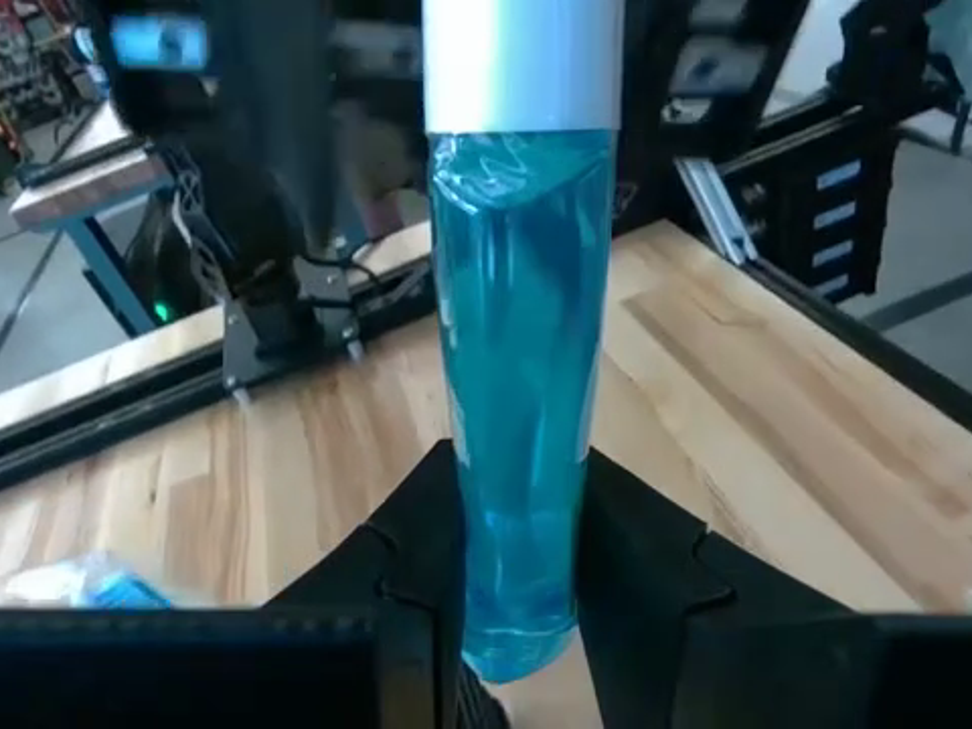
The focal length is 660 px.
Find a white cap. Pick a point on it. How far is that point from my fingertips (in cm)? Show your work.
Where the fingertips would meet: at (514, 485), depth ≈ 11.0 cm
White cap: at (519, 53), depth ≈ 6.6 cm
Forward = object depth − fingertip depth = 6.6 − 11.0 = -4.4 cm
Right of the fingertips ≈ -0.4 cm
Down from the fingertips ≈ -5.1 cm
Straight-line distance = √(forward² + right² + down²) = √((-4.4)² + (-0.4)² + (-5.1)²) = 6.7 cm
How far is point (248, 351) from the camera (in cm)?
59.9
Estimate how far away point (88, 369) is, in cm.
70.0
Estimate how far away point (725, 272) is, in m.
0.526
